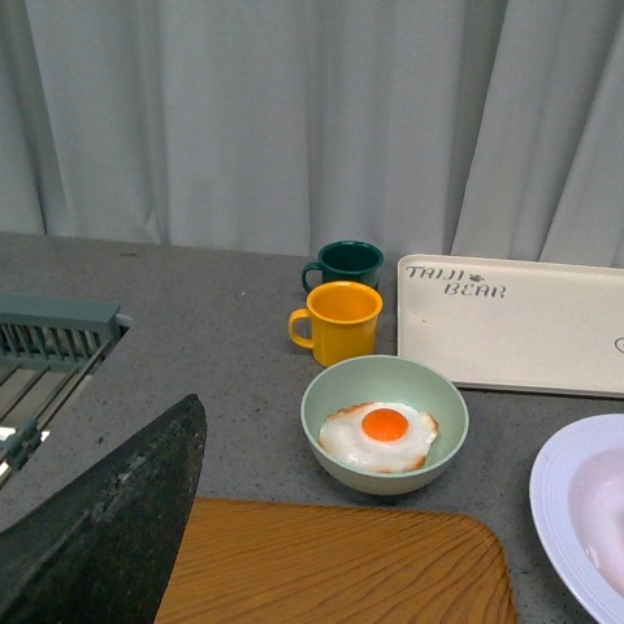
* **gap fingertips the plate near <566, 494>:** 34.3 centimetres
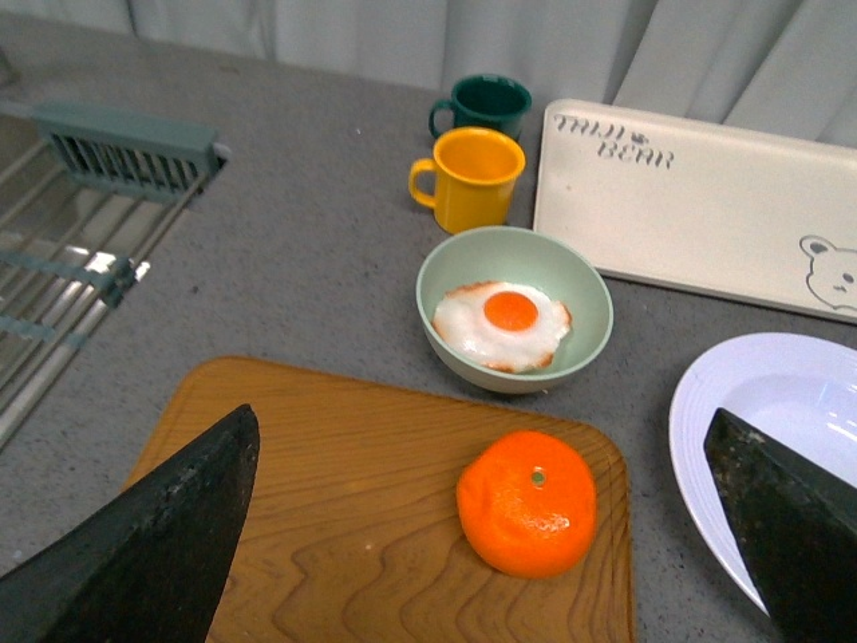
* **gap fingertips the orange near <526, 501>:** 18.1 centimetres
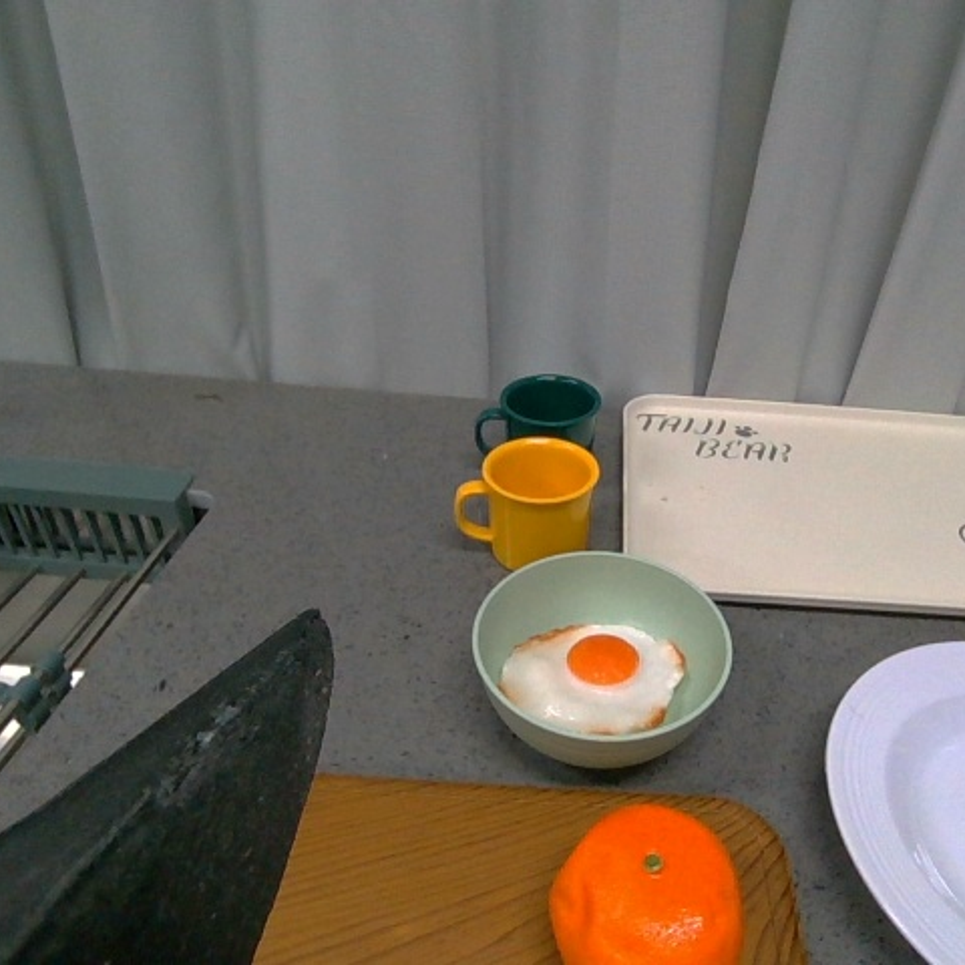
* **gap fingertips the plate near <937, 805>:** 37.0 centimetres
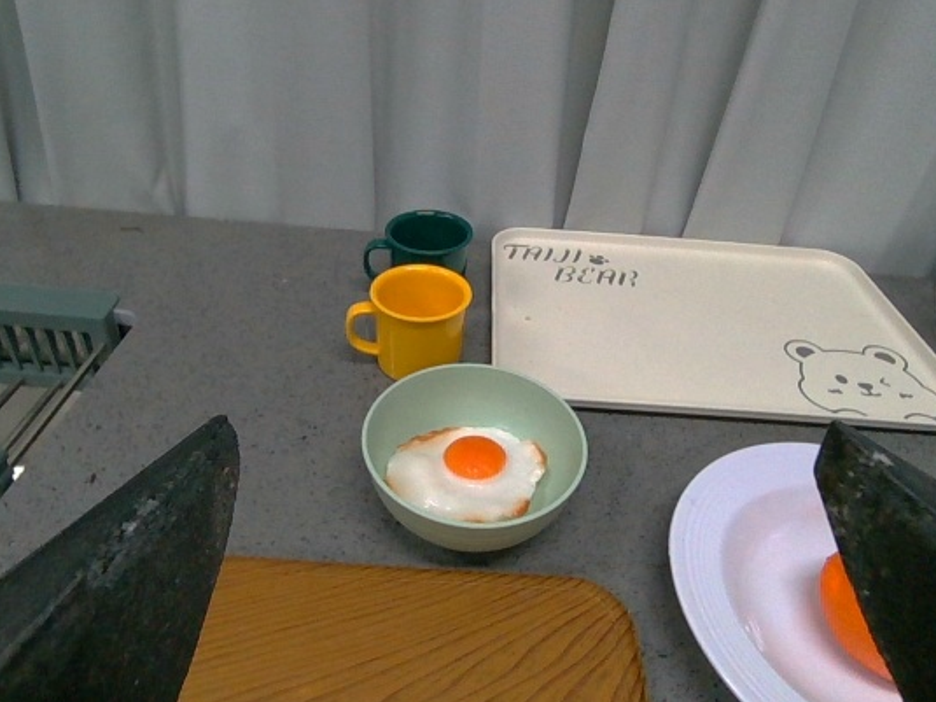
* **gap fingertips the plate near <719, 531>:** 35.3 centimetres
